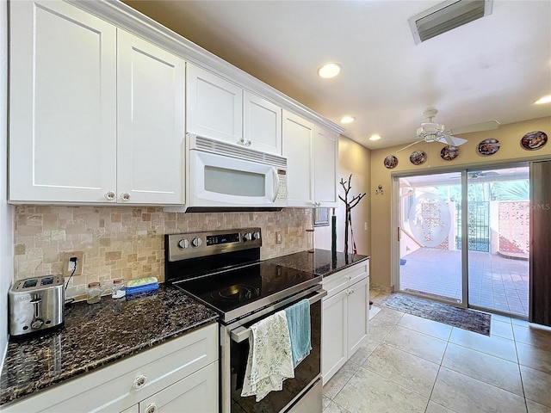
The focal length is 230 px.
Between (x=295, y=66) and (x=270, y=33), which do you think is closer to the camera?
(x=270, y=33)

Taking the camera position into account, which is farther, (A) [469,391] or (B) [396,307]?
(B) [396,307]

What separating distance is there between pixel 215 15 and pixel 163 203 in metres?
1.15

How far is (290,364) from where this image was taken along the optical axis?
1.32 meters

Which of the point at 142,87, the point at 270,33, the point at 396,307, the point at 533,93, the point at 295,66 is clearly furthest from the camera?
the point at 396,307

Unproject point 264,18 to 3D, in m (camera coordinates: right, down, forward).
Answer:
(-0.06, -1.12, 1.36)

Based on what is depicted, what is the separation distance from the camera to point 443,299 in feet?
11.7

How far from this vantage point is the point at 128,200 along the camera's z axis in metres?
1.14

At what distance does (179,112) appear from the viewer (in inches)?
51.6

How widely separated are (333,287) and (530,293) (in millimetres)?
3002

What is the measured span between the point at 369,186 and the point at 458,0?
3205 millimetres

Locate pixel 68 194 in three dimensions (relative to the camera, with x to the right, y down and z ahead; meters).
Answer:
(-0.89, -0.05, 0.98)

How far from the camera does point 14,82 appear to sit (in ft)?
2.82

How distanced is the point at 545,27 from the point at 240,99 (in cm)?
196

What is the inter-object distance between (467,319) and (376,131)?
2.81m

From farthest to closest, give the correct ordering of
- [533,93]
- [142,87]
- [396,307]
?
1. [396,307]
2. [533,93]
3. [142,87]

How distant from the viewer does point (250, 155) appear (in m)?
1.63

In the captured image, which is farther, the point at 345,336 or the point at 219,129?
the point at 345,336

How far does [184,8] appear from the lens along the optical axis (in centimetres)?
130

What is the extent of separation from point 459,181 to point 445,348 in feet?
7.84

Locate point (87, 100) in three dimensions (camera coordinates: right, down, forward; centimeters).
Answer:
(-84, -47, 102)

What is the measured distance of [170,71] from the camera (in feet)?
4.21

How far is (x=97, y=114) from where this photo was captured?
3.43 feet
